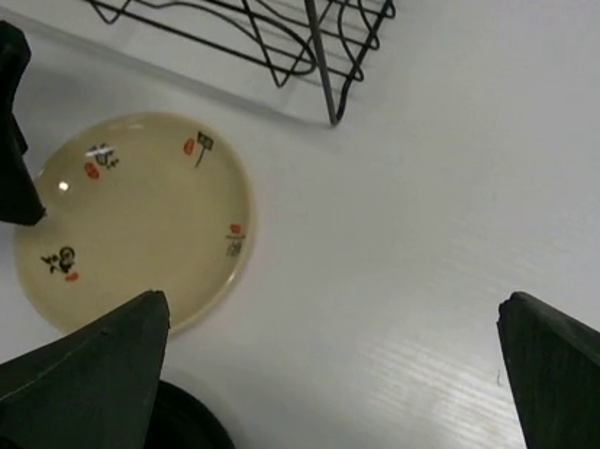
Report the depth value at the point at x=31, y=39. I need it in centimetres. No need to be exact. Reply in plain English.

About 44 cm.

Report the depth value at the point at x=480, y=76. I need it in centimetres. No need to be exact. Reply in plain English.

About 38 cm.

Report the depth value at the cream plate @ x=134, y=219. I need it in centimetres. No need to be exact. Reply in plain English.

About 37 cm.

Report the depth value at the point at x=87, y=368. I need it in centimetres. No need to be exact. Reply in plain English.

About 10 cm.

Report the depth value at the point at x=318, y=427. I need it in centimetres. No need to be exact. Reply in plain English.

About 32 cm.

Report the depth value at the point at x=292, y=406. I need it in centimetres. No need to be exact. Reply in plain English.

About 32 cm.

